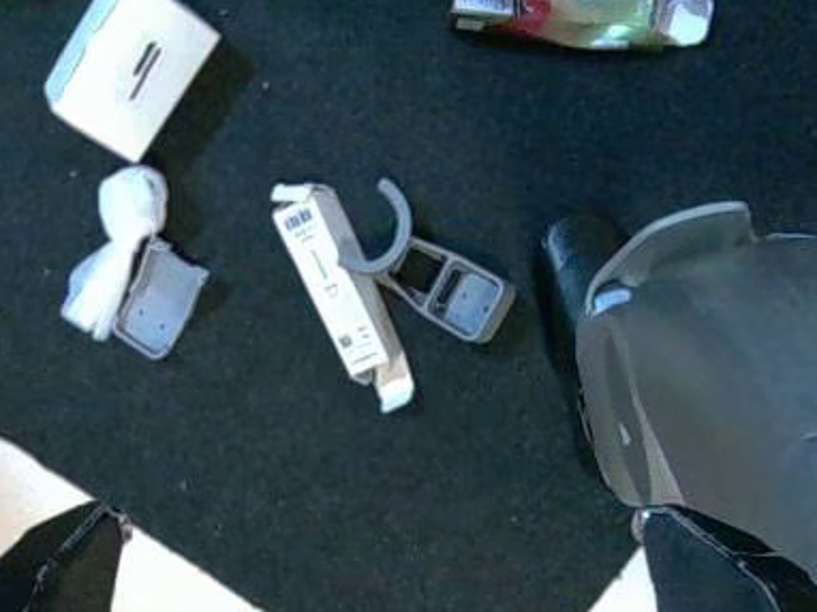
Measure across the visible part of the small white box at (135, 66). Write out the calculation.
True span ≈ 7.7 cm
Opposite edges: (77, 28), (181, 96)
Apparent span = √((181 − 77)² + (96 − 28)²) = 124 px
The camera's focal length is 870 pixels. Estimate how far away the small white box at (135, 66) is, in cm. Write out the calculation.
Depth = focal length × true span / apparent span = 870 × 7.7 / 124 = 54.0 cm
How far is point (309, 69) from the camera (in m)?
0.585
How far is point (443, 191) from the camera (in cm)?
59.2
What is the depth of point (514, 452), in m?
0.636
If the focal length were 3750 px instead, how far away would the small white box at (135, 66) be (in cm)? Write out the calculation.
Depth = focal length × true span / apparent span = 3750 × 7.7 / 124 = 232.9 cm
